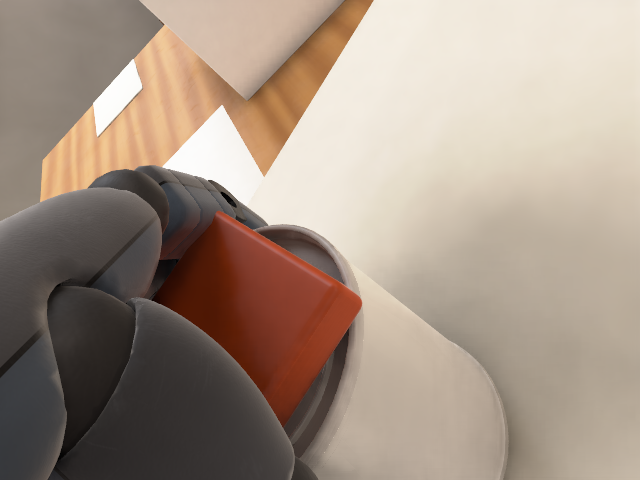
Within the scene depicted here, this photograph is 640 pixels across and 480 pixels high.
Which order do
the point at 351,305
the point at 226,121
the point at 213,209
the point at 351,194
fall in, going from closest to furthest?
1. the point at 351,305
2. the point at 213,209
3. the point at 351,194
4. the point at 226,121

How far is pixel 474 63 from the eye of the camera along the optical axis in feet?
0.790

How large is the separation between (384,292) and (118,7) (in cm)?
266.2

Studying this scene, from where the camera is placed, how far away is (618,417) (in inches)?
5.57

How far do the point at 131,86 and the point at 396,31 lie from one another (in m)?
0.940

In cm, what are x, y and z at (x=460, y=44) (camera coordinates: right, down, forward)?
(6.7, -9.3, 25.3)

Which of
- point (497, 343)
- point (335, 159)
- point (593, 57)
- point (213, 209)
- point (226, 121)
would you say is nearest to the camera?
point (213, 209)

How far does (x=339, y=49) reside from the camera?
0.674m

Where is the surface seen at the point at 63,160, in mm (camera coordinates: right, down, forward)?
(-557, -173, 1155)

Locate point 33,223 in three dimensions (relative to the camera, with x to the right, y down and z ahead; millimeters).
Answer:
(-43, -2, 79)

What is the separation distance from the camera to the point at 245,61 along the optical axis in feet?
2.373

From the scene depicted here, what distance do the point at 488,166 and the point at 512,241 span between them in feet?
0.121

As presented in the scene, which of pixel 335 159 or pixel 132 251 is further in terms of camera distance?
pixel 335 159

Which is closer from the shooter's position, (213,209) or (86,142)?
(213,209)

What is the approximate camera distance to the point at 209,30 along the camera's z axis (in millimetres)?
683

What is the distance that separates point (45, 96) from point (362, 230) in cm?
269.9

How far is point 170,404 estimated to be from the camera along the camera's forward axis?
0.068m

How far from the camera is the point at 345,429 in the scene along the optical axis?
0.332 ft

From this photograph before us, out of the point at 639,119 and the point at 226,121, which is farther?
the point at 226,121

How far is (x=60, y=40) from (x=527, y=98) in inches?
104.03

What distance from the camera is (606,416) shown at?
14.3 cm

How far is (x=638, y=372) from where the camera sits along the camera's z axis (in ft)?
0.471

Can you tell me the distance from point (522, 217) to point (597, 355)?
5.5 cm
